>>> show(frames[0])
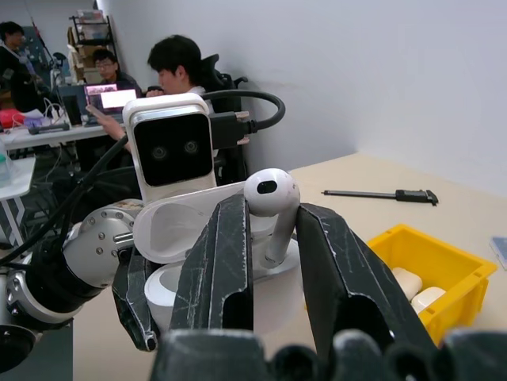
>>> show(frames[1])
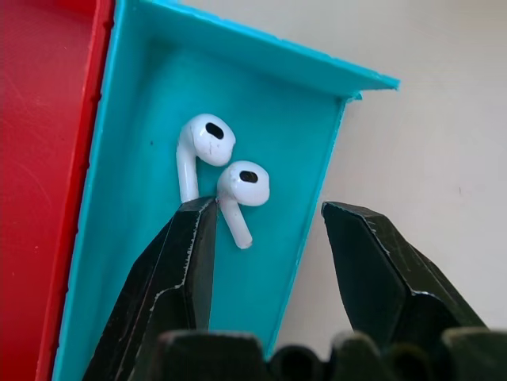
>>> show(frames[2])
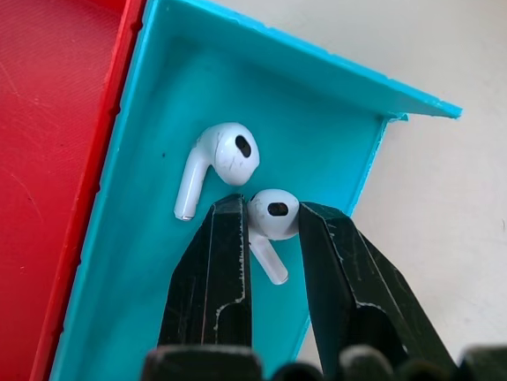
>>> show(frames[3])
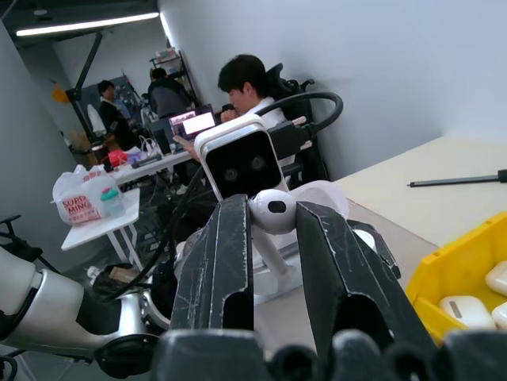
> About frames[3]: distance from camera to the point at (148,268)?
31 cm
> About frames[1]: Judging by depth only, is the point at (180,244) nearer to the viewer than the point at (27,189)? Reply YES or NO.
YES
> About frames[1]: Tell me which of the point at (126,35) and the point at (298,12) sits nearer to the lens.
the point at (126,35)
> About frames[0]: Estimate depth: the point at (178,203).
14 cm
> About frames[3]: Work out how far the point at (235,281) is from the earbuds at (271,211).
4 cm
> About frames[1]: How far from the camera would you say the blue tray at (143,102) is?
12 cm
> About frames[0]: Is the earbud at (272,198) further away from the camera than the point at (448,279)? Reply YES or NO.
NO
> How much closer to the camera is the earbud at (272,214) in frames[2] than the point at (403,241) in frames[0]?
30 cm
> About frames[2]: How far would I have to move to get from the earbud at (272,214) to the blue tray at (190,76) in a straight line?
5 cm
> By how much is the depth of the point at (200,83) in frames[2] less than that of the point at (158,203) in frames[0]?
4 cm
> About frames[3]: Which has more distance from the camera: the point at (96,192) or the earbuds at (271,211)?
the point at (96,192)
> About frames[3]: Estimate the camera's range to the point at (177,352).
4 cm
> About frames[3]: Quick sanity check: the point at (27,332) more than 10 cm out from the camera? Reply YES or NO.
YES
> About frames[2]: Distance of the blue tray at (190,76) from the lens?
11 cm
